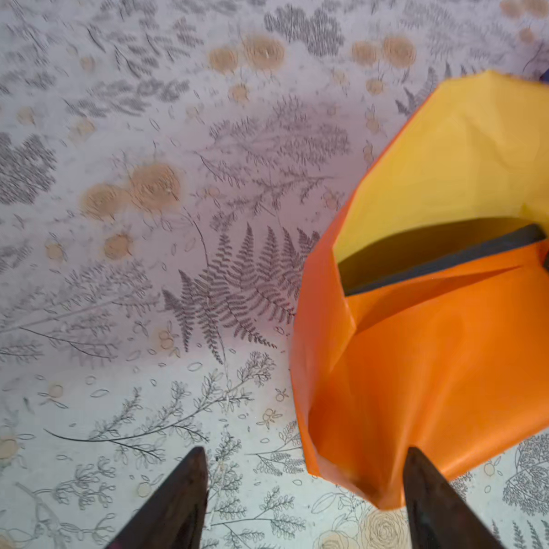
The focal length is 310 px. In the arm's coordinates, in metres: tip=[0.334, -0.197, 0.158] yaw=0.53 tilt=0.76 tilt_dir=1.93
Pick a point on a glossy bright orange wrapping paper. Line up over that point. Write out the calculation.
Glossy bright orange wrapping paper: at (449, 361)
Going straight down, the gripper lands at: (279, 412)
Offset right in the picture ~ 0.055 m
Offset up in the picture ~ 0.028 m
Picture right, in the arm's axes = (cos(yaw), sin(yaw)) = (cos(0.53), sin(0.53)) = (0.863, 0.506)
Picture up, in the arm's axes = (-sin(yaw), cos(yaw)) = (-0.506, 0.863)
Move = offset right * picture right + offset up * picture up = 0.055 * (0.863, 0.506) + 0.028 * (-0.506, 0.863) = (0.033, 0.052) m
New position = tip + move = (0.334, -0.197) + (0.033, 0.052) = (0.367, -0.145) m
Length of the move = sqrt(0.033**2 + 0.052**2) = 0.062 m
Lined up to begin with (within 0.02 m)? 0.062 >= 0.02, so no
